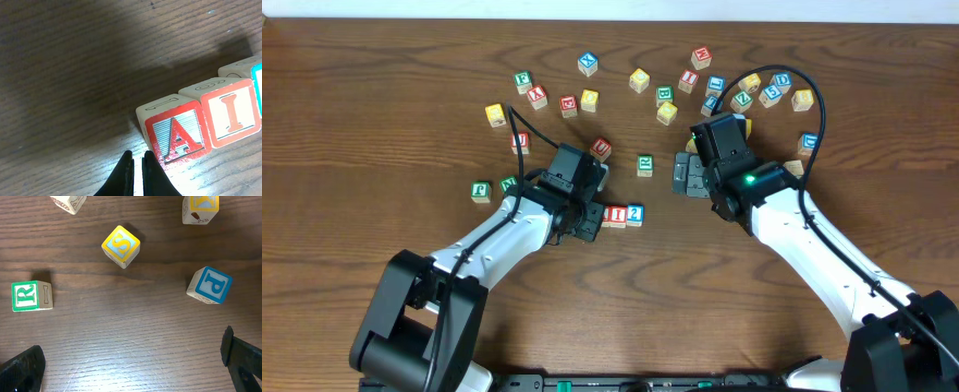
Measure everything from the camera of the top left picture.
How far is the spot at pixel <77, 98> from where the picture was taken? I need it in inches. 4.3 in from the camera.
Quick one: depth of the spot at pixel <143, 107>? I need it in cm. Estimated at 10.8 cm.
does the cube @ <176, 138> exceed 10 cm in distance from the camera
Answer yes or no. no
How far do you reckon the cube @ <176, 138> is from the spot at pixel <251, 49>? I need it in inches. About 3.5 in, straight-line.
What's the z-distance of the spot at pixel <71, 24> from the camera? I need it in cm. Maybe 10.3 cm.
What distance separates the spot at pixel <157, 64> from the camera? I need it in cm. 11.2 cm, roughly.
